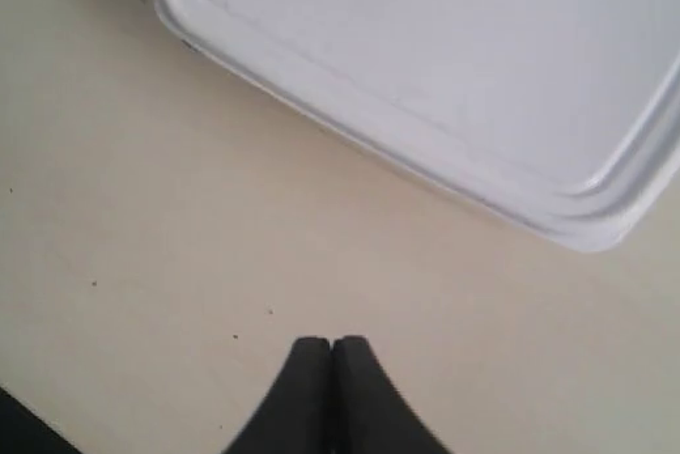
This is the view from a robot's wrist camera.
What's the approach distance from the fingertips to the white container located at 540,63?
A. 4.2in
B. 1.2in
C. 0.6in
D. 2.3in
A

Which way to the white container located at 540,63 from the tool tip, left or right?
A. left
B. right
B

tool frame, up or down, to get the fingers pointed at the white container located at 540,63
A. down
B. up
B

